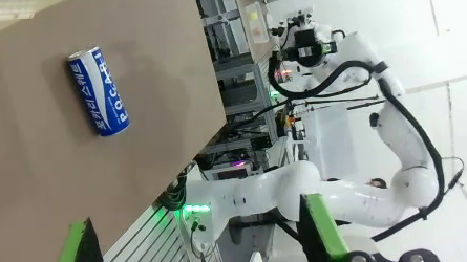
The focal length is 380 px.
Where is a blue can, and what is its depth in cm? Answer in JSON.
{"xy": [97, 88], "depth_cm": 54.5}
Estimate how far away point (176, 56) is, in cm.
93.7
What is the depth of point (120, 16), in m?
0.718
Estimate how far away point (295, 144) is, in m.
3.167
